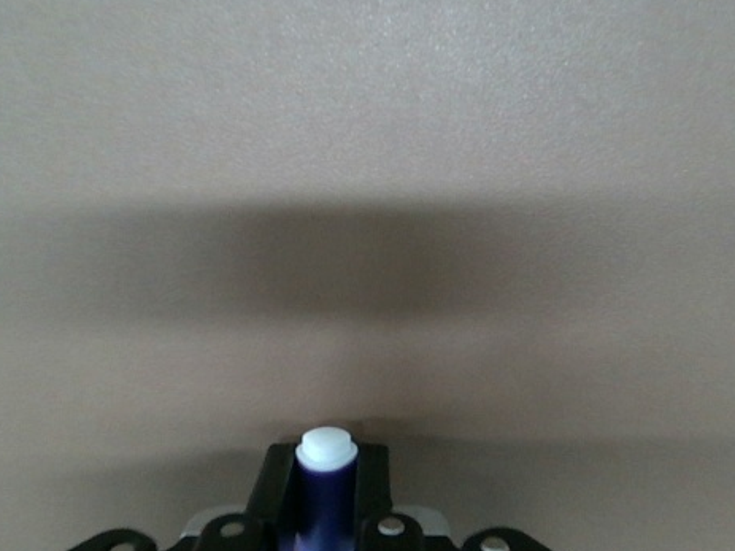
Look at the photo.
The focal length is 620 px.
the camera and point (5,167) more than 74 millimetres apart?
yep
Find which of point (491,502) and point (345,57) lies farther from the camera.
point (491,502)
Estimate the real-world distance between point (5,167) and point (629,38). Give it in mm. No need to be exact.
141 millimetres
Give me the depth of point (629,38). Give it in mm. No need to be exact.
129 millimetres
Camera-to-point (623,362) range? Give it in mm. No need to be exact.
148 millimetres
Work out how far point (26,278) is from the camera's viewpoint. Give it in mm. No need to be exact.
144 millimetres
